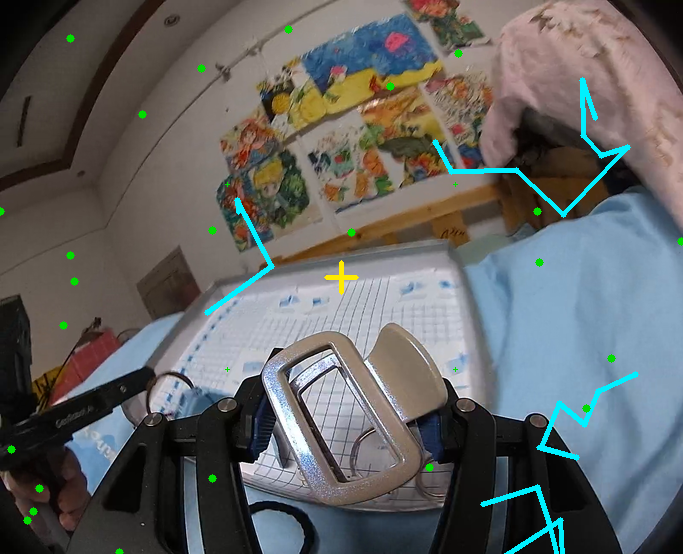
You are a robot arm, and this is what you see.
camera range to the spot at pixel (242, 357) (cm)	25.1
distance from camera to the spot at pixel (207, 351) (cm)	27.8
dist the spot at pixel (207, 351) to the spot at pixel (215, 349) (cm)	1.4
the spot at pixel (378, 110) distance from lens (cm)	82.3
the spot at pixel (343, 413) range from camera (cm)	16.8
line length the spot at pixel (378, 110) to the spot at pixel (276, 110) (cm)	45.3
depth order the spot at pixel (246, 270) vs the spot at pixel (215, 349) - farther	spot at pixel (246, 270)
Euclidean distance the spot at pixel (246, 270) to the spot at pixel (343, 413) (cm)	125.4
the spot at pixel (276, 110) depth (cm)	93.0
